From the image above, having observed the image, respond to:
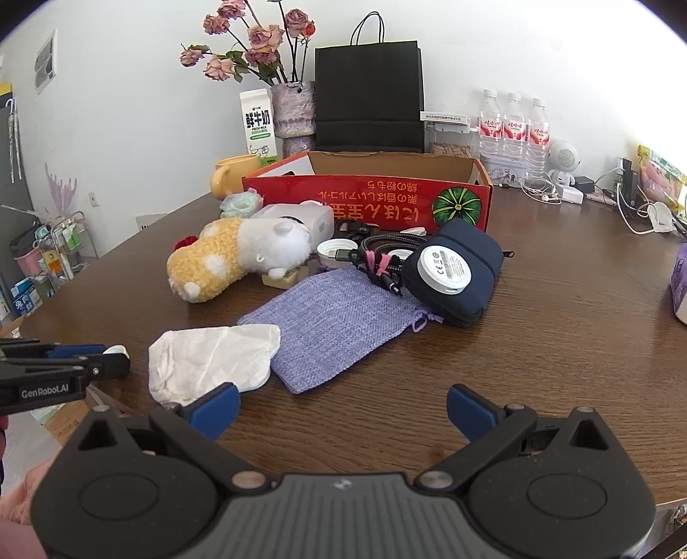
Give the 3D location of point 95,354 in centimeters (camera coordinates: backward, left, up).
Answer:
(-17.8, 17.9, -3.1)

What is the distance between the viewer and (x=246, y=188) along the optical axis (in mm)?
409

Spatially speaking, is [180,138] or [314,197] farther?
[180,138]

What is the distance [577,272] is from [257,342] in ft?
1.130

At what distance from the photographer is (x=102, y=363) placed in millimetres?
179

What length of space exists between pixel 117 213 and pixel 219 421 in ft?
5.380

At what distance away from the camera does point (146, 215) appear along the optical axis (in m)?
1.173

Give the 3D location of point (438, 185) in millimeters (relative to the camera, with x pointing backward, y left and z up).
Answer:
(-334, -108, 142)

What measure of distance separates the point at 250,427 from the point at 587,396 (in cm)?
22.1

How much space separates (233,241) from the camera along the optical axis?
0.910 feet

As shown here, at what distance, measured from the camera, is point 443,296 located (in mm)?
219

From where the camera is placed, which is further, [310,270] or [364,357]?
[310,270]

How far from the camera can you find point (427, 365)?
0.676 feet

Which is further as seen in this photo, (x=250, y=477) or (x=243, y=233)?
(x=243, y=233)

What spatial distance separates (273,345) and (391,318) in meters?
0.091

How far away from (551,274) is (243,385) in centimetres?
31.9

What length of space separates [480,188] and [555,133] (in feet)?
1.817

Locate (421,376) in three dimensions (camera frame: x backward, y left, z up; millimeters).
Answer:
(-198, -50, -42)

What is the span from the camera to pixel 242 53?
598mm

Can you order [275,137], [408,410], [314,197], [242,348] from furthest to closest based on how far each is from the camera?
[275,137] → [314,197] → [242,348] → [408,410]

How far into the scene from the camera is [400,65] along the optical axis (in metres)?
0.540

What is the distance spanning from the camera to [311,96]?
0.650 m

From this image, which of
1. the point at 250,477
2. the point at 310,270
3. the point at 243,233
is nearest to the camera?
the point at 250,477
